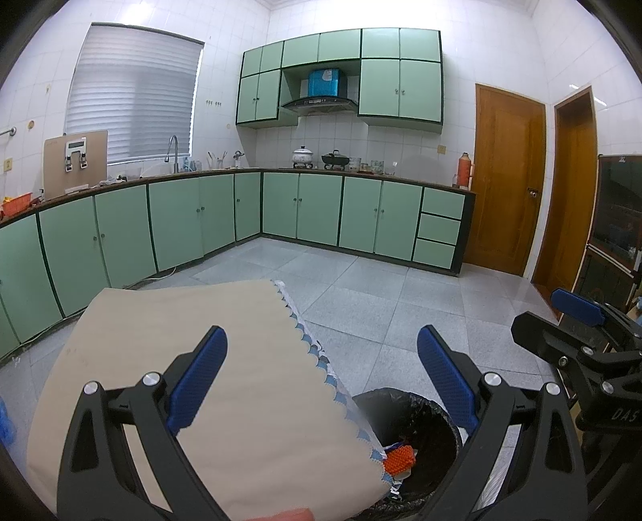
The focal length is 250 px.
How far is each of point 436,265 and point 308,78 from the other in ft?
7.913

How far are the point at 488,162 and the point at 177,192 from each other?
116.05 inches

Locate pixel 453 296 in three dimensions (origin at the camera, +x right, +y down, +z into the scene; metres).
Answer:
(0.981, 0.254, 1.682)

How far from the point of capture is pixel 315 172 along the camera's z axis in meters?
2.266

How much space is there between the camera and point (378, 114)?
1.930 meters

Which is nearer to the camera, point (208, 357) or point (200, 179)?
point (208, 357)

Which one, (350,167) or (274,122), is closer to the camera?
(350,167)

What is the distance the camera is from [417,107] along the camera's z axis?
176.5cm

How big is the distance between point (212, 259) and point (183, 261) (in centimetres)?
30.2

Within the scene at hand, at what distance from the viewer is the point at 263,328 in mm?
457

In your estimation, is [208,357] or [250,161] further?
[250,161]

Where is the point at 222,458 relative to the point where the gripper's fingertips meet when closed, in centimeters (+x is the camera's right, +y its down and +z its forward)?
(-11.9, 19.7, 7.6)

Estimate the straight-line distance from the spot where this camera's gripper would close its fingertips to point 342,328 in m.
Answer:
1.224

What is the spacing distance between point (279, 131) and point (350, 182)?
1427mm

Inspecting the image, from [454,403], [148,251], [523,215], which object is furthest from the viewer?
[523,215]

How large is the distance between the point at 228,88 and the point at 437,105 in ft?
7.604

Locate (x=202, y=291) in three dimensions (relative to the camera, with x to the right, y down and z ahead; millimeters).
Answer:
(-303, 72, 563)

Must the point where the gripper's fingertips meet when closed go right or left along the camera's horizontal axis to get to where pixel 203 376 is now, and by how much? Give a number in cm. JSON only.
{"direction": "left", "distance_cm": 4.6}

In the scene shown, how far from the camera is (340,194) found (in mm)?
2232

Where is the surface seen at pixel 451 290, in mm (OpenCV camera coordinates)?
(1021, 219, 1781)

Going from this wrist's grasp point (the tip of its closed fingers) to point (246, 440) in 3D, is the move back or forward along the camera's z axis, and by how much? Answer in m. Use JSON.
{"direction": "forward", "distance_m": 0.107}

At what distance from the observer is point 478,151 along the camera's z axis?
2.048 m

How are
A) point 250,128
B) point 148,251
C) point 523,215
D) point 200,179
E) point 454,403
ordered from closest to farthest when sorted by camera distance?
point 454,403 → point 148,251 → point 200,179 → point 523,215 → point 250,128

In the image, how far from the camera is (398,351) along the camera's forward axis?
1136 mm

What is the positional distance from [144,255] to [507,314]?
2.697m

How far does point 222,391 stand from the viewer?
1.008 ft

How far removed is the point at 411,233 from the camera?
6.811 ft
